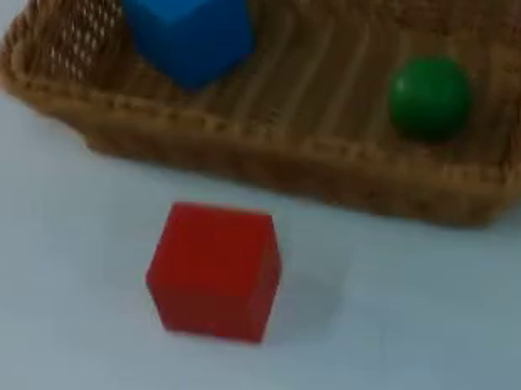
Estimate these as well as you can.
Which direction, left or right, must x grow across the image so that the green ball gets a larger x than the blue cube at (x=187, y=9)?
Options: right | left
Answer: right
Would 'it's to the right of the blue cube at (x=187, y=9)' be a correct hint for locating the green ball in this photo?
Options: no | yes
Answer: yes
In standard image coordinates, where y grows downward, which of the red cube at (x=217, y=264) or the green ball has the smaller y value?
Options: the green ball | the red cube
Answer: the green ball
